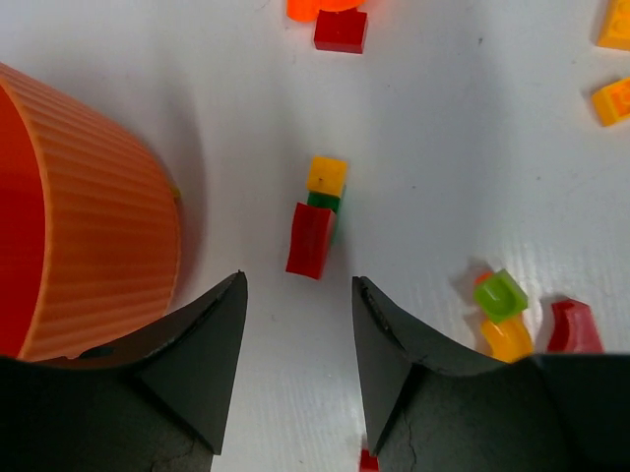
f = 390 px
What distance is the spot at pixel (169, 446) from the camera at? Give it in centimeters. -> About 7.5 centimeters
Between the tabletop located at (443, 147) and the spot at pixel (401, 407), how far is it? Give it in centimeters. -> About 14.5 centimeters
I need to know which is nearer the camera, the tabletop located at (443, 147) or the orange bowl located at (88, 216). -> The orange bowl
